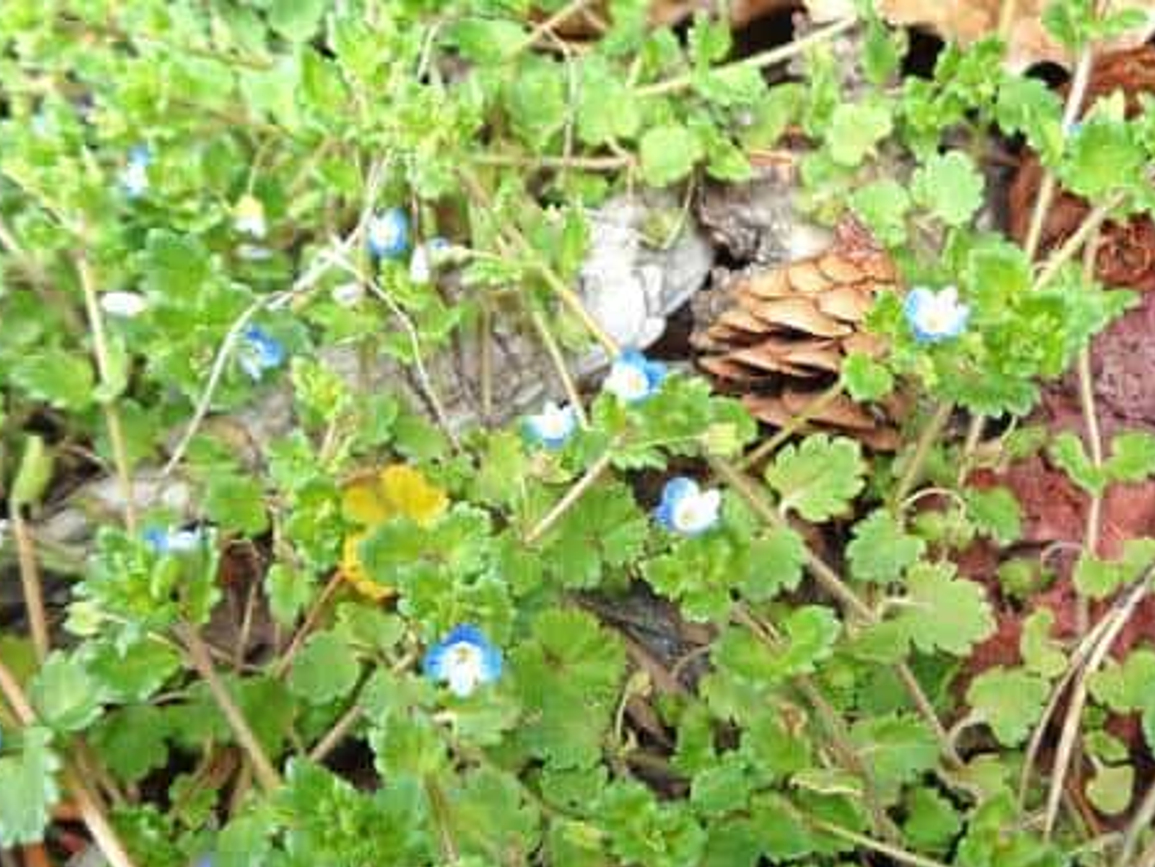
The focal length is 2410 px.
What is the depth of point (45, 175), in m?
0.357
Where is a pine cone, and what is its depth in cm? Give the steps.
Position in the image: (803, 336)
Edge pixels: (764, 421), (857, 224)
Apparent span = sqrt((857 - 764)**2 + (421 - 224)**2) = 218 px
Real span ~ 3.2 cm
Distance from the camera = focal length * real span / apparent span = 2410 * 3.2 / 218 = 35.4 cm
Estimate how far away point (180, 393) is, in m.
0.363
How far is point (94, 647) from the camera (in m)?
0.319
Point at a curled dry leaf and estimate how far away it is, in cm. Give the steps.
Position in the image: (1135, 234)
Edge pixels: (1106, 284), (1140, 48)
Apparent span = sqrt((1140 - 1106)**2 + (284 - 48)**2) = 238 px
Real span ~ 3.6 cm
Distance from the camera = focal length * real span / apparent span = 2410 * 3.6 / 238 = 36.5 cm
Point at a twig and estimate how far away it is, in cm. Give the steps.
Position in the image: (107, 395)
Edge pixels: (84, 258), (133, 533)
Apparent span = sqrt((133 - 84)**2 + (533 - 258)**2) = 279 px
Real span ~ 4.1 cm
Distance from the camera = focal length * real span / apparent span = 2410 * 4.1 / 279 = 35.4 cm
